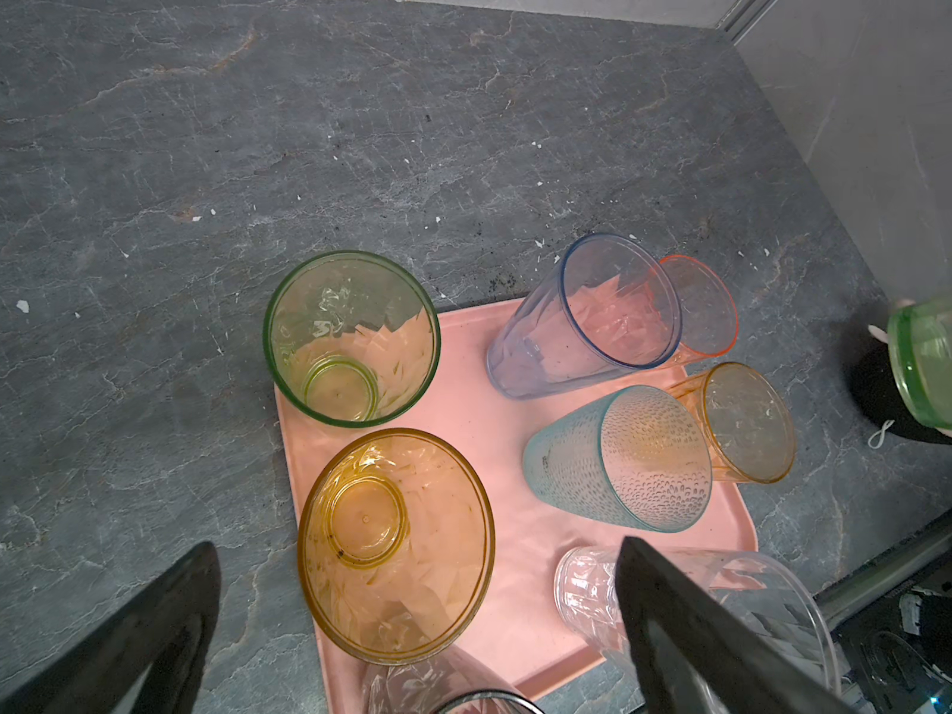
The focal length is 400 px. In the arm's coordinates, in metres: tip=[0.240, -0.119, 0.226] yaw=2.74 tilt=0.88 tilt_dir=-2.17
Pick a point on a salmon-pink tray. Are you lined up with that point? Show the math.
Salmon-pink tray: at (517, 635)
Where the gripper would land, going straight down: (348, 533)
Gap right in the image ≈ 0.128 m
Gap up in the image ≈ -0.066 m
Image right, in the arm's axes = (cos(yaw), sin(yaw)) = (cos(2.74), sin(2.74)) = (-0.920, 0.391)
Image up, in the arm's axes = (-sin(yaw), cos(yaw)) = (-0.391, -0.920)
Move = gap right · image right + gap up · image up = 0.128 · (-0.920, 0.391) + (-0.066) · (-0.391, -0.920) = (-0.092, 0.111) m
Target = tip + move = (0.240, -0.119) + (-0.092, 0.111) = (0.148, -0.008) m
Length of the move = √((-0.092)² + 0.111²) = 0.144 m
Lined up (within 0.02 m)? 0.144 ≥ 0.02, so no
